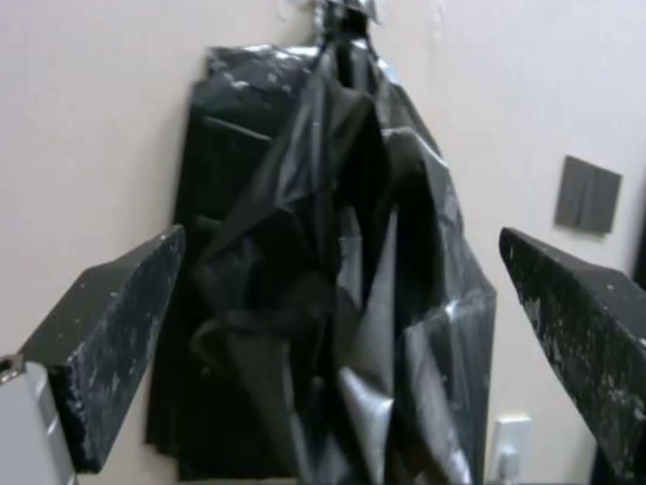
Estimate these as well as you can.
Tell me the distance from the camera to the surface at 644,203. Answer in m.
0.765 metres
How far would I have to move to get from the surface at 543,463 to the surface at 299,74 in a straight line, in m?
0.772 metres
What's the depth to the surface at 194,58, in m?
0.351 metres
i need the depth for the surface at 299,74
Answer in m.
0.349 metres
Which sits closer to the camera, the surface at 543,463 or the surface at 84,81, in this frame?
the surface at 84,81
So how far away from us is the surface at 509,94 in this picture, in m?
0.542 metres
